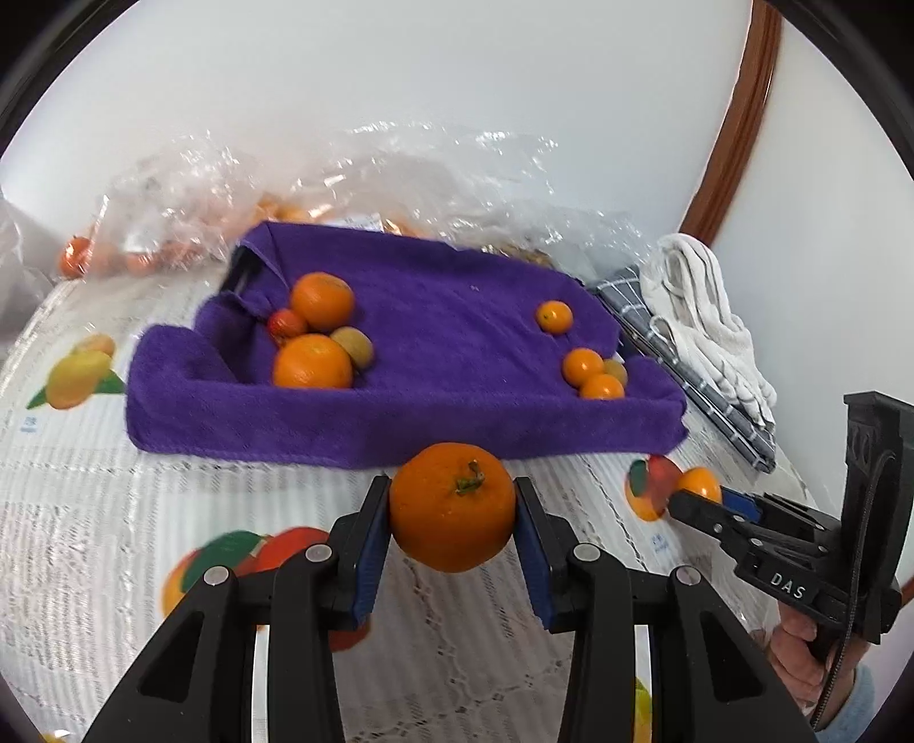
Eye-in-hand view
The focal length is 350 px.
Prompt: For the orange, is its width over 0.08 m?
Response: No.

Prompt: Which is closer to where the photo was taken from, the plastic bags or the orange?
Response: The orange.

